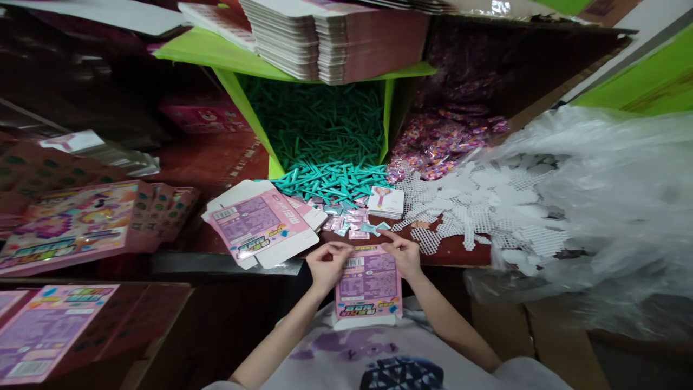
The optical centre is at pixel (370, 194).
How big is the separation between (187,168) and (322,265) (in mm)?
605

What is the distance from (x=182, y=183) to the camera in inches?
20.18

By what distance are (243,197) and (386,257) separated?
1.356ft

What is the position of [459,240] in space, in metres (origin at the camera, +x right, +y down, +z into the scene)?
(0.252, 0.172, 0.484)

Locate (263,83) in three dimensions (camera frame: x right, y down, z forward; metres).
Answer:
(-0.299, -0.410, 0.483)

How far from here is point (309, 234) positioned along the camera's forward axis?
0.414 m

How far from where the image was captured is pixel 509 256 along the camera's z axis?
1.559 feet

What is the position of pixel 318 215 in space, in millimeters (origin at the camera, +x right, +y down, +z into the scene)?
(-134, 76, 452)

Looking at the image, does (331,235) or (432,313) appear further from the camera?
(331,235)

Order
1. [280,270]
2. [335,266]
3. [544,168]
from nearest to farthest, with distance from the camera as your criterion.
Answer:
[335,266] → [544,168] → [280,270]

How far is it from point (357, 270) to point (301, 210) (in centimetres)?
24.0

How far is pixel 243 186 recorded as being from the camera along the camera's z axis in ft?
1.570

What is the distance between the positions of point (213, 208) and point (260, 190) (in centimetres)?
11.7

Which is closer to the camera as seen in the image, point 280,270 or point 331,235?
point 331,235

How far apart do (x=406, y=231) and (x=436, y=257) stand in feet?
0.377

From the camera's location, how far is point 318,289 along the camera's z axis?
0.298 m

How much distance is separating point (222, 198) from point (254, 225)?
146 mm

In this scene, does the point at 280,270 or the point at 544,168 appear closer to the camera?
the point at 544,168

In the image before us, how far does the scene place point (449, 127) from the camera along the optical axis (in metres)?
0.603

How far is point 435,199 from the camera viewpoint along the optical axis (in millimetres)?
512

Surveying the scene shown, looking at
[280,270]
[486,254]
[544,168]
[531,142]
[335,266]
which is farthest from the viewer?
[280,270]

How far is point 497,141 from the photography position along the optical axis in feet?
1.834

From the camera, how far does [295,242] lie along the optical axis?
0.400m
